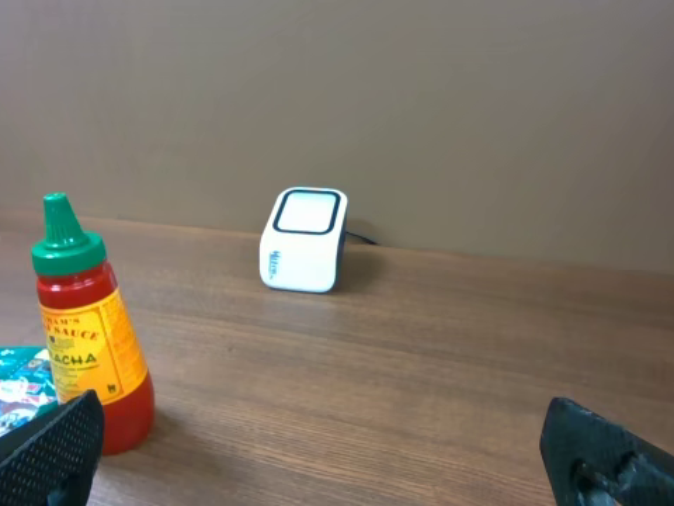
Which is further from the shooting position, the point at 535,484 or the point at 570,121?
the point at 570,121

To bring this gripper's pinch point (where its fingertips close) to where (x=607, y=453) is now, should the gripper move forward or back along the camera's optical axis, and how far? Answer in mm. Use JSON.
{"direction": "back", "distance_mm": 20}

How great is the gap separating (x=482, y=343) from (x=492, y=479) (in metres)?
0.157

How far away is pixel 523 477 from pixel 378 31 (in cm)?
47.5

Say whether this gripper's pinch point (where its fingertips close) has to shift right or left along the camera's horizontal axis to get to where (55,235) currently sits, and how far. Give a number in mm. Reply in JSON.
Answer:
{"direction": "left", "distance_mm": 161}

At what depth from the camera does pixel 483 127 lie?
21.70 inches

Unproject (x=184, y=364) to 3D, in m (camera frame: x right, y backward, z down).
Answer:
(-0.137, -0.406, 0.101)

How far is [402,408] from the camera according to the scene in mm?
361

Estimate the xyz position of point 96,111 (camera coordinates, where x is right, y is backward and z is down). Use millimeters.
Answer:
(-362, -669, -212)

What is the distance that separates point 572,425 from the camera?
0.280 feet

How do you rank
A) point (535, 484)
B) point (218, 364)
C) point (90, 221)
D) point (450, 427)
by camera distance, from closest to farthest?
point (535, 484) → point (450, 427) → point (218, 364) → point (90, 221)

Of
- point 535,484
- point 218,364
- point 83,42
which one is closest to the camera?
point 535,484

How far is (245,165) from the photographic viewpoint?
64.8 centimetres

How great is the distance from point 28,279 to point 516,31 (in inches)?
25.32

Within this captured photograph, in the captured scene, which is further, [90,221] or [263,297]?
[90,221]

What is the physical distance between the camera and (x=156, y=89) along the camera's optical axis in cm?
63.2

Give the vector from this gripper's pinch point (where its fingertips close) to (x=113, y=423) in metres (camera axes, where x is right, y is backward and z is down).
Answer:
(-0.147, -0.204, 0.080)

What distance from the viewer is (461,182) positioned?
58.5 centimetres

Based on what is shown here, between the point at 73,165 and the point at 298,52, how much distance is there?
0.421 m

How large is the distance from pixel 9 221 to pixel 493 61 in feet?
2.531

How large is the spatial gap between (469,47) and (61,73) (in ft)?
1.898

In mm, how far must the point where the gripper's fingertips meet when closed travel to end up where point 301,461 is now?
245

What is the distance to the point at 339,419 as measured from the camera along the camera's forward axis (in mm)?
349

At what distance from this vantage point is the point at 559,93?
517 millimetres

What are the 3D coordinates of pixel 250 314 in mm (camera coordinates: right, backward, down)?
(-92, -484, 65)

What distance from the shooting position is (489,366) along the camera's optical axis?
410mm
